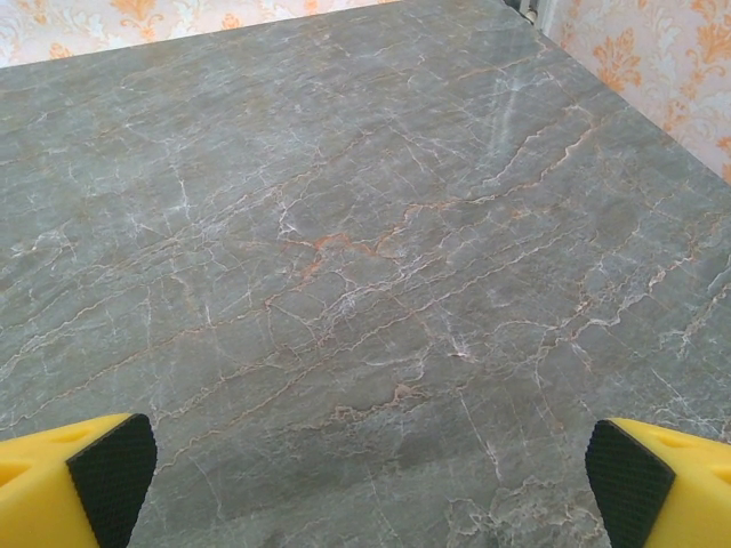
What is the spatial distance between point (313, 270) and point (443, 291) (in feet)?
0.19

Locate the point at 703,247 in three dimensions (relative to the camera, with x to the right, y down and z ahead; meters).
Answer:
(0.153, -0.011, 0.203)

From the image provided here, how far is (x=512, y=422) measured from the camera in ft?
0.51

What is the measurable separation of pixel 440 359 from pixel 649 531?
0.330 ft

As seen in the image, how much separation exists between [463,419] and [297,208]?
5.16 inches

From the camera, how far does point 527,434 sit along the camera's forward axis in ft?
0.50

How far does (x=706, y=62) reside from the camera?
11.61 inches

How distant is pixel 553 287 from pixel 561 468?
0.08 meters

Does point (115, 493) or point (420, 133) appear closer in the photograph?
point (115, 493)

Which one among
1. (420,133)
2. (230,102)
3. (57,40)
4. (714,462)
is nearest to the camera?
(714,462)

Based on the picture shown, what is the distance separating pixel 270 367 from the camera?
174 millimetres

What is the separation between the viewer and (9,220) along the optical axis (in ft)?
0.76

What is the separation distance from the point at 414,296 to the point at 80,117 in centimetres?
26.1

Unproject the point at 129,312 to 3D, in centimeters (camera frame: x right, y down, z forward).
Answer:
(-10.4, 1.8, 19.3)

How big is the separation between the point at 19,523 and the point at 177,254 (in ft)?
0.54

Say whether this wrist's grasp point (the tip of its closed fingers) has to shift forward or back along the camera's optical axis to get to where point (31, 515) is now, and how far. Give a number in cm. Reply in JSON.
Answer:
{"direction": "back", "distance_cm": 3.1}

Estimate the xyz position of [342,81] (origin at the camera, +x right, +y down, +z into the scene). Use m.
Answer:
(-0.019, -0.131, 0.308)

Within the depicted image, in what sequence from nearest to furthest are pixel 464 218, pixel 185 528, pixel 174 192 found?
1. pixel 185 528
2. pixel 464 218
3. pixel 174 192

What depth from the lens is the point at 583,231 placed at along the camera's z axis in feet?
0.69

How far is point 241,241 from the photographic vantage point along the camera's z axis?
0.22 metres

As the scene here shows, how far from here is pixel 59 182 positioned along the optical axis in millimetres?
251

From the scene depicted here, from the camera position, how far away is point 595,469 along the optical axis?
91 mm

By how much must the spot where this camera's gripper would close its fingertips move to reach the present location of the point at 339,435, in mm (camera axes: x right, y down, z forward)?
(-11, 23, 63)

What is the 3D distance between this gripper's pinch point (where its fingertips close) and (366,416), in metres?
0.07

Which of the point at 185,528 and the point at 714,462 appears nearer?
the point at 714,462

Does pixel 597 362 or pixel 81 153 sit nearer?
pixel 597 362

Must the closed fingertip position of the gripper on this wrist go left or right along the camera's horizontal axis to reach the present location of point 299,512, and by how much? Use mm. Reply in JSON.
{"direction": "left", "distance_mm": 23}
